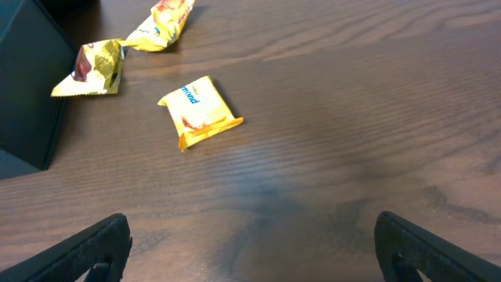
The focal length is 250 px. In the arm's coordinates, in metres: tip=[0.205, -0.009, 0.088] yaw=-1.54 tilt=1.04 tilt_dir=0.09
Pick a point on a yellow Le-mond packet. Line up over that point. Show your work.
Yellow Le-mond packet: at (200, 113)
Going straight down, the gripper lands at: (263, 271)
Error right in the picture ≈ -0.051 m
Error up in the picture ≈ 0.125 m
Picture right, in the arm's axes = (cos(yaw), sin(yaw)) = (cos(-1.54), sin(-1.54)) = (0.031, -1.000)
Picture up, in the arm's axes = (-sin(yaw), cos(yaw)) = (1.000, 0.031)
Move = error right × picture right + error up × picture up = -0.051 × (0.031, -1.000) + 0.125 × (1.000, 0.031) = (0.123, 0.055) m
New position = tip + move = (0.205, -0.009) + (0.123, 0.055) = (0.328, 0.046) m
Distance to move = √(0.123² + 0.055²) = 0.135 m
Lined up already (within 0.02 m)? 0.135 ≥ 0.02, so no
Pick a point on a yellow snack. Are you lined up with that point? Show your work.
Yellow snack: at (92, 79)
Going straight down, the gripper lands at: (263, 271)
Error right in the picture ≈ -0.169 m
Error up in the picture ≈ 0.172 m
Picture right, in the arm's axes = (cos(yaw), sin(yaw)) = (cos(-1.54), sin(-1.54)) = (0.031, -1.000)
Picture up, in the arm's axes = (-sin(yaw), cos(yaw)) = (1.000, 0.031)
Move = error right × picture right + error up × picture up = -0.169 × (0.031, -1.000) + 0.172 × (1.000, 0.031) = (0.167, 0.174) m
New position = tip + move = (0.205, -0.009) + (0.167, 0.174) = (0.372, 0.165) m
Distance to move = √(0.167² + 0.174²) = 0.241 m
Lined up (within 0.02 m)? 0.241 ≥ 0.02, so no
